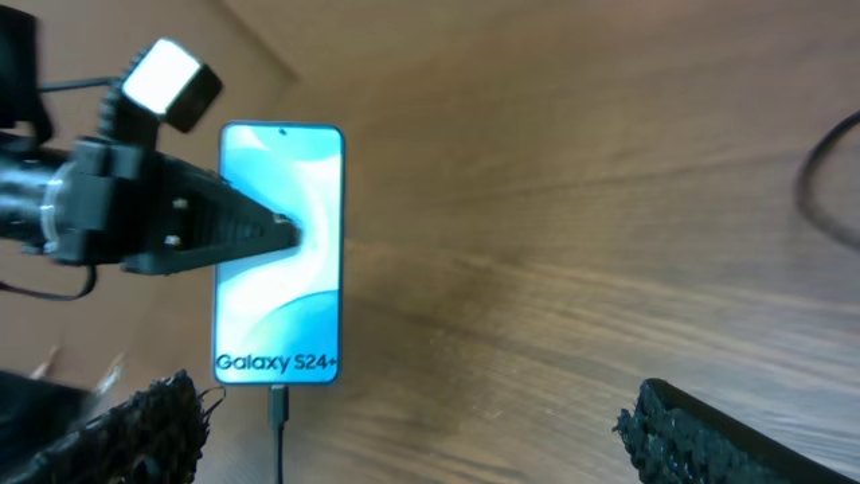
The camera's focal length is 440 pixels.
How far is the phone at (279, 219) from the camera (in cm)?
26.1
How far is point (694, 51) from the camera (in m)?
0.403
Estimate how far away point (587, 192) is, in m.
0.398
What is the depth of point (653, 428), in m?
0.088
